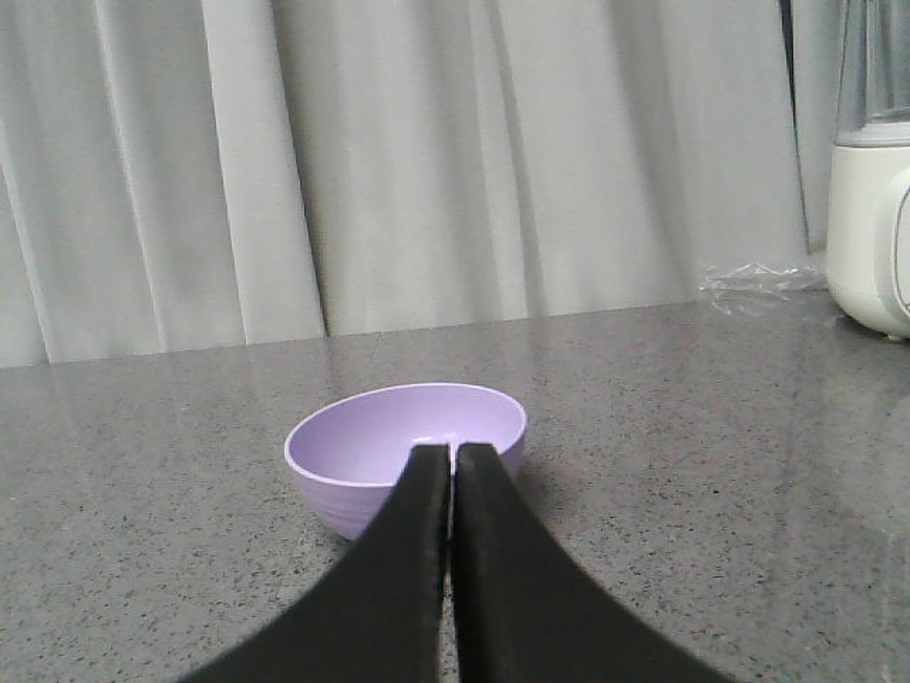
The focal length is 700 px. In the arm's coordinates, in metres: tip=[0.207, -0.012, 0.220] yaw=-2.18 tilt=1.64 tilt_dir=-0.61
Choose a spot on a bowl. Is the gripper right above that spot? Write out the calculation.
Bowl: at (374, 453)
Where the gripper would land: below the image
Gap right in the image ≈ -0.056 m
Gap up in the image ≈ 0.288 m
Image right, in the arm's axes = (cos(yaw), sin(yaw)) = (cos(-2.18), sin(-2.18)) = (-0.572, -0.820)
Image up, in the arm's axes = (-sin(yaw), cos(yaw)) = (0.820, -0.572)
Move = gap right × image right + gap up × image up = -0.056 × (-0.572, -0.820) + 0.288 × (0.820, -0.572) = (0.268, -0.119) m
New position = tip + move = (0.207, -0.012) + (0.268, -0.119) = (0.475, -0.131) m
Distance to move = √(0.268² + (-0.119)²) = 0.293 m
Lined up (within 0.02 m)? 0.293 ≥ 0.02, so no
